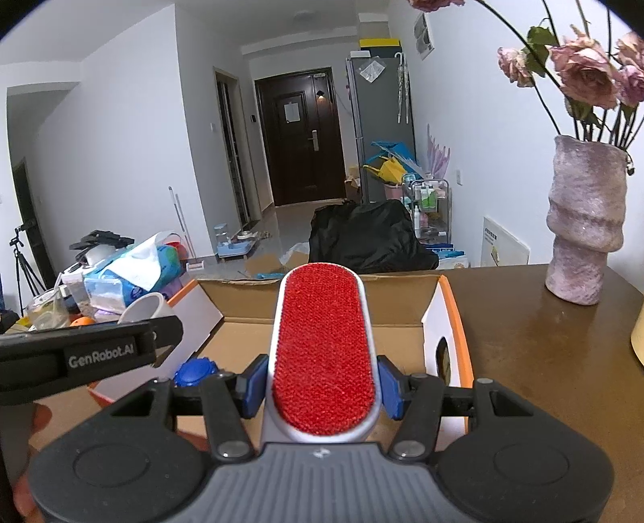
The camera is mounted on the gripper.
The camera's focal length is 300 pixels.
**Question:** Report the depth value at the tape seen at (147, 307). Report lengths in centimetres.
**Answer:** Roughly 19.4 cm from the viewpoint.

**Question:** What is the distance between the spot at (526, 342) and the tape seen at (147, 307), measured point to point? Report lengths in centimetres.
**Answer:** Roughly 38.8 cm.

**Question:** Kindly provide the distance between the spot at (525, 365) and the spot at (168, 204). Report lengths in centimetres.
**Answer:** The distance is about 288.3 cm.

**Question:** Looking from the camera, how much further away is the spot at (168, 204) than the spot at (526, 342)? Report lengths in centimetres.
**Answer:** The spot at (168, 204) is farther by 215.3 cm.

